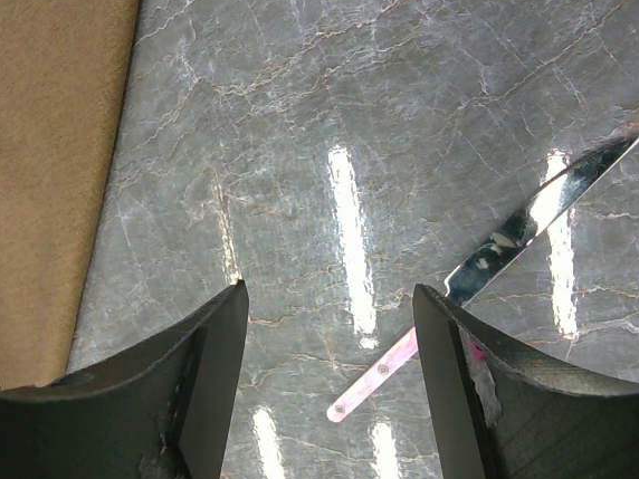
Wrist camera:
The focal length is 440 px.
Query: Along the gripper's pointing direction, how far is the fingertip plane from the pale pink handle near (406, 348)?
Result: 36 millimeters.
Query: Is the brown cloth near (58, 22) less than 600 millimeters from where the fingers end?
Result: Yes.
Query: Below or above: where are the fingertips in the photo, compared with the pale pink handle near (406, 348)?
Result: Above.
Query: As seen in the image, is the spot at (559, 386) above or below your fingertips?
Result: Below.
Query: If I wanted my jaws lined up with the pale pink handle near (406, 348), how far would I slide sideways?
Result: Right by 44 millimeters.
